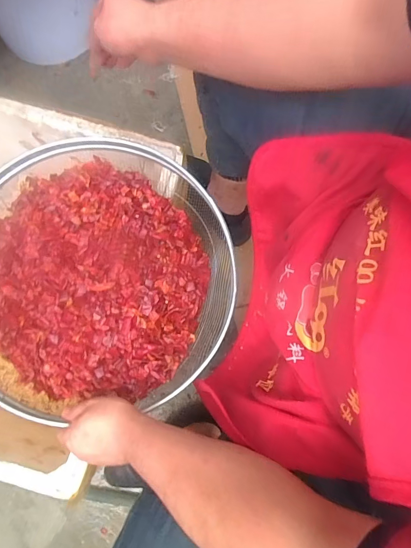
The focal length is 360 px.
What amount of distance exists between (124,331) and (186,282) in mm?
114

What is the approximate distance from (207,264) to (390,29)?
1.090ft

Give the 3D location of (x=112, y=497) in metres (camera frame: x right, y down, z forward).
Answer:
(-0.196, 0.471, 0.723)

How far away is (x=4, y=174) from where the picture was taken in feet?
1.625

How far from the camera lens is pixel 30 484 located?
48.8 cm

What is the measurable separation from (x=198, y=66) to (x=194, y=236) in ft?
0.730

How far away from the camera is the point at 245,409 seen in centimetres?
39.6

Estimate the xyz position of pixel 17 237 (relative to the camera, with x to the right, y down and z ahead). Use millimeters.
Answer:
(-282, -53, 524)

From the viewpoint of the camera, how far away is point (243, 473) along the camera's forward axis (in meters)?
0.280

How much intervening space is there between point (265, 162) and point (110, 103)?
0.688 meters

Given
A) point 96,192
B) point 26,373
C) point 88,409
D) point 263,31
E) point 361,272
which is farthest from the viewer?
point 96,192

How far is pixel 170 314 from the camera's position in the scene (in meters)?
0.524

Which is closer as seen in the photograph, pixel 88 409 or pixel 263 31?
pixel 263 31

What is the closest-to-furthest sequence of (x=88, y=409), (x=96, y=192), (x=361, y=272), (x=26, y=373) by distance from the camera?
(x=361, y=272) → (x=88, y=409) → (x=26, y=373) → (x=96, y=192)

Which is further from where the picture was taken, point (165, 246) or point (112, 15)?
point (165, 246)

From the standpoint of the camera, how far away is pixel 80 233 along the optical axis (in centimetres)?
51.3

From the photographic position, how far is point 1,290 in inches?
19.95

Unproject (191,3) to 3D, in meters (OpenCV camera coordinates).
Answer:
(-0.015, -0.268, 0.367)

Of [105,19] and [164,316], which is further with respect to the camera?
[164,316]

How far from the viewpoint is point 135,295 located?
0.497 meters

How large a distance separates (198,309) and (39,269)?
241 mm

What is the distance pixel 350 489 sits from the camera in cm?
32.5

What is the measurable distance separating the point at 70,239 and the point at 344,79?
1.267 ft
